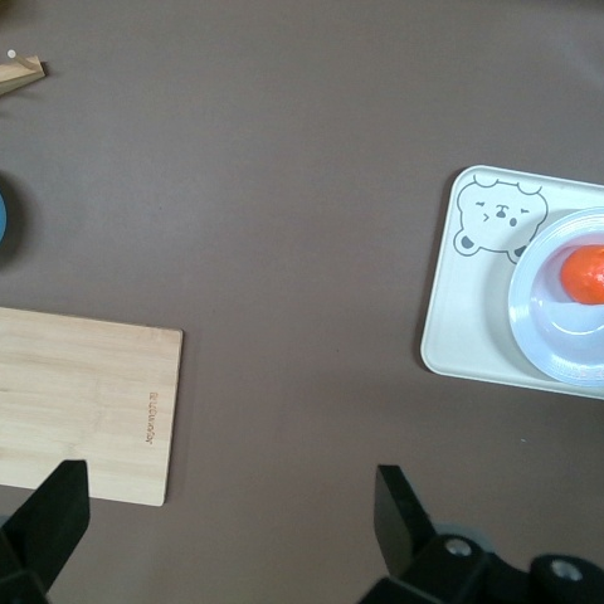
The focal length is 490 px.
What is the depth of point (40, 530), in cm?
11.8
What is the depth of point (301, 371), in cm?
63.9
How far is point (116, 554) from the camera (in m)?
0.670
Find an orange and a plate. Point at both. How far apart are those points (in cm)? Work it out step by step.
Orange: at (598, 274), depth ≈ 56.8 cm
Plate: at (563, 346), depth ≈ 62.9 cm
Offset across the image ≈ 8.9 cm
Depth offset = 62.9 − 56.8 = 6.1 cm
Distance = √(offset across the image² + depth offset²) = √(8.9² + 6.1²) = 10.8 cm
